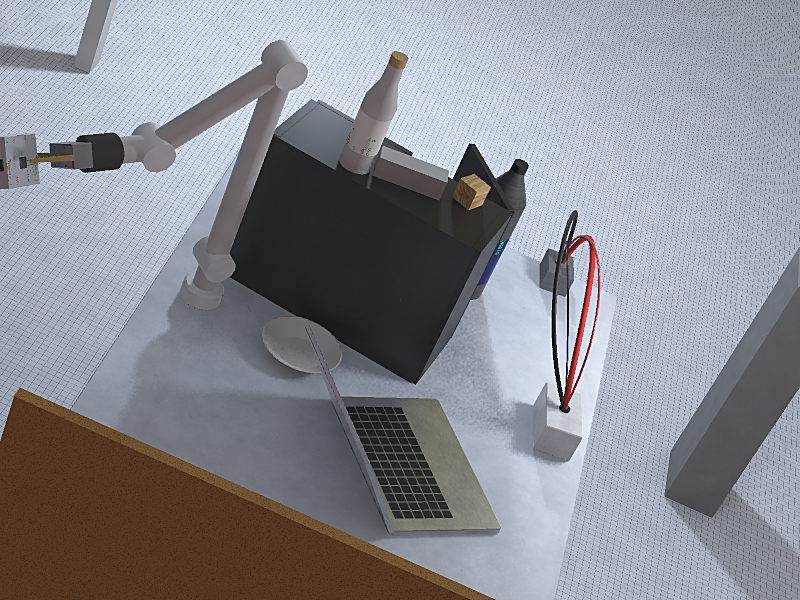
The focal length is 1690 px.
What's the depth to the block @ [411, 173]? 2.98 m
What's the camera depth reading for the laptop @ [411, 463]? 2.91 m
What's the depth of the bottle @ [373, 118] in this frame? 2.91 m
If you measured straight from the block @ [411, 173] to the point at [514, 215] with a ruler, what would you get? 0.35 m
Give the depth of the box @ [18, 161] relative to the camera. 2.65 m
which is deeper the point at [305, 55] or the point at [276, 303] The point at [305, 55]
